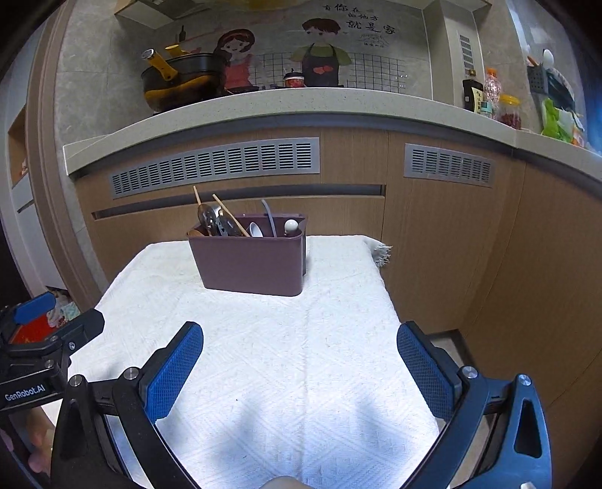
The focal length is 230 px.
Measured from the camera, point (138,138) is 40.1 cm away.
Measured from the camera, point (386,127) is 41.6 cm away.
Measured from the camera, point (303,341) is 28.4 cm away.
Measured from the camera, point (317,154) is 45.4 cm away.
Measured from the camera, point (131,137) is 39.6 cm away.
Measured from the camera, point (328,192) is 50.6 cm away.
